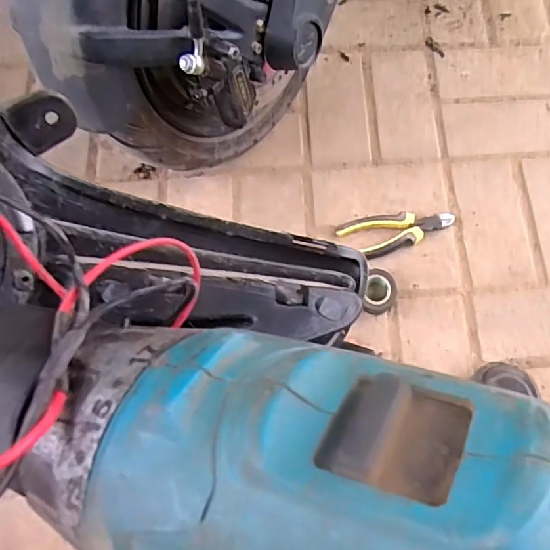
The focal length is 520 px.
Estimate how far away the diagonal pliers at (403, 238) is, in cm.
68.4
